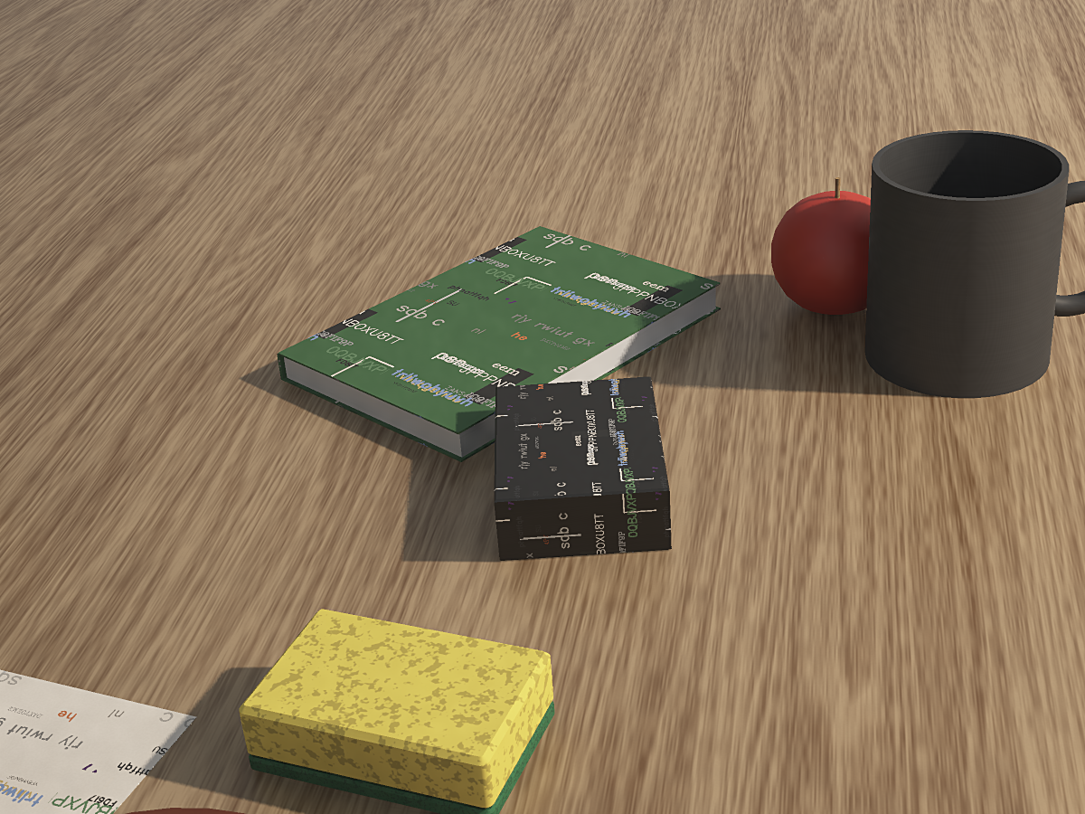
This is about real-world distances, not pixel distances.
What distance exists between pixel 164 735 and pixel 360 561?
11.7 cm

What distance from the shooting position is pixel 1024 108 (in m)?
1.05

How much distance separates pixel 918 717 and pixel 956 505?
134 mm

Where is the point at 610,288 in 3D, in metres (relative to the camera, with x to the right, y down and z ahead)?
(0.035, -0.061, 0.817)

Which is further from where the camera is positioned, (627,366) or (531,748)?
(627,366)

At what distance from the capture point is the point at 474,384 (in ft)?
2.42

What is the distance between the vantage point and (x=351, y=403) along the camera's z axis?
0.76 meters

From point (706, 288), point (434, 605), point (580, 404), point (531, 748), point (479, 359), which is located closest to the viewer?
point (531, 748)

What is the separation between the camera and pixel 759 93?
1.11 meters

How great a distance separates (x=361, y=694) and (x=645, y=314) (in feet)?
1.03

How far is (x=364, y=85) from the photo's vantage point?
1.18 metres

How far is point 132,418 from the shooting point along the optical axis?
0.76 metres

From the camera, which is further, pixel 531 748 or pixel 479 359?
pixel 479 359

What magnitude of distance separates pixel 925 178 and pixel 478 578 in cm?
30.1

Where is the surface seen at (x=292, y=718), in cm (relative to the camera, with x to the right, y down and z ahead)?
(-8.2, 10.2, 52.4)

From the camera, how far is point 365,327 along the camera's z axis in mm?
796

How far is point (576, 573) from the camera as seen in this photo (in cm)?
63.0
